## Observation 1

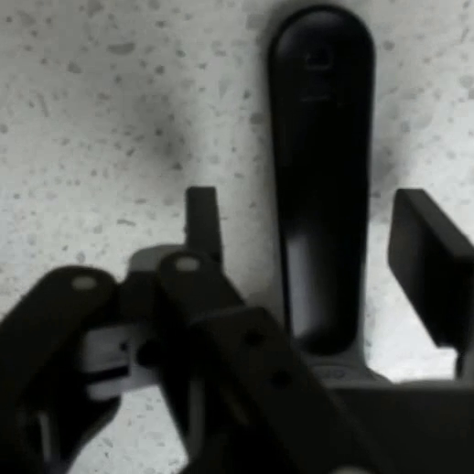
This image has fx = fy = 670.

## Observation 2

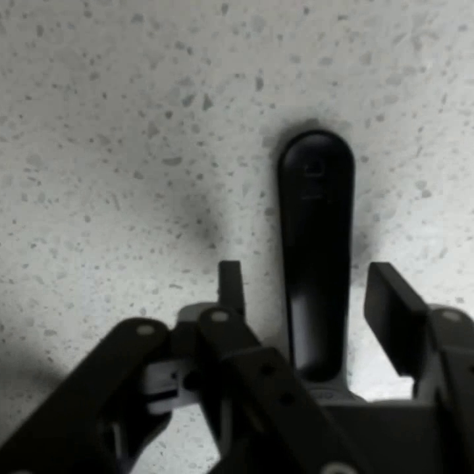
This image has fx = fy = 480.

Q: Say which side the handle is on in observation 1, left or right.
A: Right
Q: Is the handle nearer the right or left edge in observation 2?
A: Right
